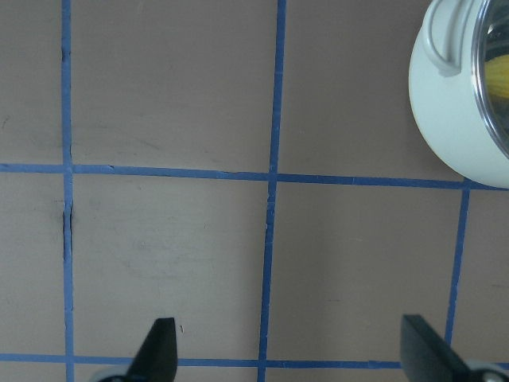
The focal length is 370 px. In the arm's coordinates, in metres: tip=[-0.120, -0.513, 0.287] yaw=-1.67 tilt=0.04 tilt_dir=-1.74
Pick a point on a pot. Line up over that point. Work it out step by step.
Pot: at (462, 118)
Where the gripper would land: (258, 214)
Error right in the image ~ 0.178 m
Error up in the image ~ 0.103 m
Image right, in the arm's axes = (cos(yaw), sin(yaw)) = (cos(-1.67), sin(-1.67)) = (-0.099, -0.995)
Image up, in the arm's axes = (-sin(yaw), cos(yaw)) = (0.995, -0.099)
Move = error right * image right + error up * image up = 0.178 * (-0.099, -0.995) + 0.103 * (0.995, -0.099) = (0.085, -0.187) m
New position = tip + move = (-0.120, -0.513) + (0.085, -0.187) = (-0.035, -0.700) m
Length of the move = sqrt(0.085**2 + (-0.187)**2) = 0.205 m
Lined up to begin with (within 0.02 m)? 0.205 >= 0.02, so no
